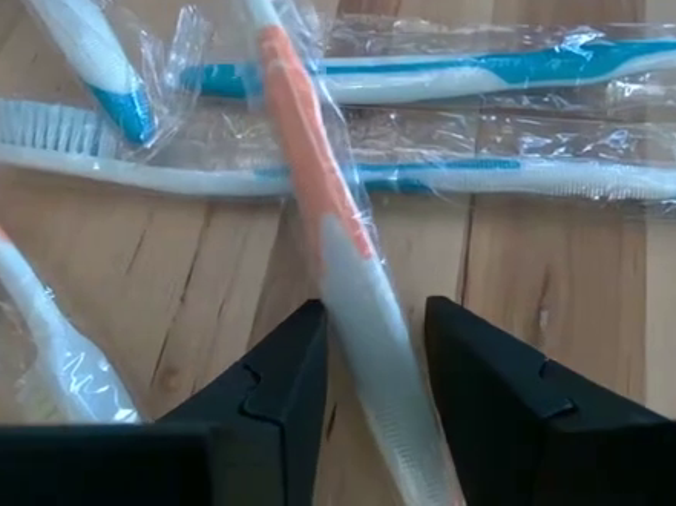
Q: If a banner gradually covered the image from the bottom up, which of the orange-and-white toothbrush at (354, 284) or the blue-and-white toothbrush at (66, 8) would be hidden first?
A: The orange-and-white toothbrush
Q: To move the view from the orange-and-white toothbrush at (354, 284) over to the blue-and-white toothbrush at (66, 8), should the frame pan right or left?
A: Left
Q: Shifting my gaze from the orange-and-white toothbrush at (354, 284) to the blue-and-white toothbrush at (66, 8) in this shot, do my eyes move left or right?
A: Left
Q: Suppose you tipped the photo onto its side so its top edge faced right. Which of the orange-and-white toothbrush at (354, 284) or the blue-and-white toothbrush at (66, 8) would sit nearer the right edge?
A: The blue-and-white toothbrush
